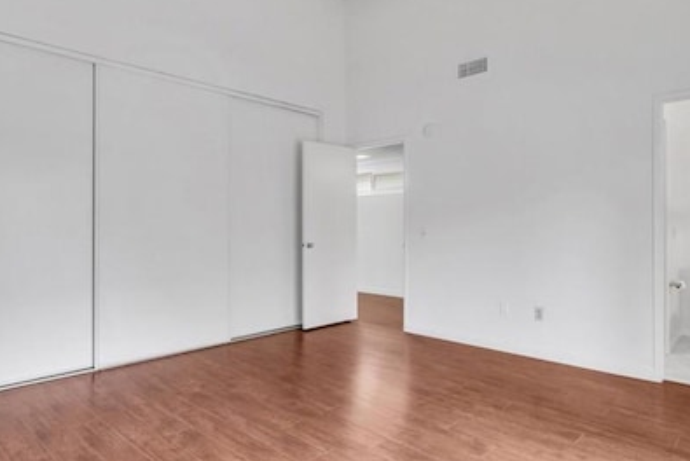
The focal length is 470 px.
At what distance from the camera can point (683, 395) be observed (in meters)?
3.40

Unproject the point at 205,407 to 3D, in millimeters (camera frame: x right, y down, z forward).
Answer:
(-913, 1150, 3075)

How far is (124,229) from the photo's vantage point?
386cm

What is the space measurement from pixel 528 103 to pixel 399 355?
255cm

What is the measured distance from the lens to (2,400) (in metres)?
3.11

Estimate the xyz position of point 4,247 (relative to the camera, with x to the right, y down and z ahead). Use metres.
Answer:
(-2.38, 0.11, 3.24)

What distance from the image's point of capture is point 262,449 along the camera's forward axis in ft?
8.27

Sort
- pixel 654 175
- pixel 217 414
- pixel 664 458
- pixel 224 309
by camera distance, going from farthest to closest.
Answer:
pixel 224 309, pixel 654 175, pixel 217 414, pixel 664 458

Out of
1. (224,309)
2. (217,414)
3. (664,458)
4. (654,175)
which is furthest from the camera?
(224,309)

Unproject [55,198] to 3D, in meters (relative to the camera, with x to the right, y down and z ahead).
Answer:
(-2.18, -0.24, 3.48)

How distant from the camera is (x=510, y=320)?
4436 millimetres

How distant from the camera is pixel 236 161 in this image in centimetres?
469

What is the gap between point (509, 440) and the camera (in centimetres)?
266

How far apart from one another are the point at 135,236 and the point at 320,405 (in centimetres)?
210

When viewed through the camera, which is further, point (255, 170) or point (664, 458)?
point (255, 170)

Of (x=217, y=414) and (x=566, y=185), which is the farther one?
(x=566, y=185)

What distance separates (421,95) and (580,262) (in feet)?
7.53

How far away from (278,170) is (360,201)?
3.80 m

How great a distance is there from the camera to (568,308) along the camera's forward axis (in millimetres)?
4113

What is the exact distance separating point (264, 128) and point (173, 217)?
55.3 inches

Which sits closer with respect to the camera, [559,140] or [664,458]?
[664,458]

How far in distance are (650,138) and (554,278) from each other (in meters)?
1.33

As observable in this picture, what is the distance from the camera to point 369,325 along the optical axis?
5558 mm
